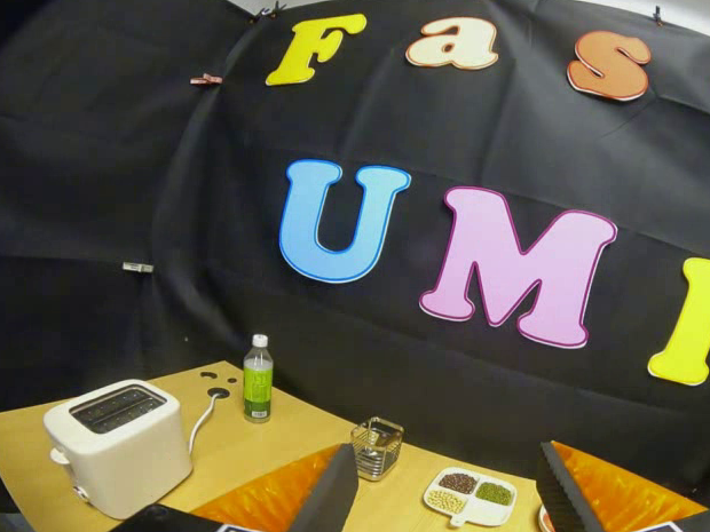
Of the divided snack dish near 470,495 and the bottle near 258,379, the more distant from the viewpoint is the bottle.
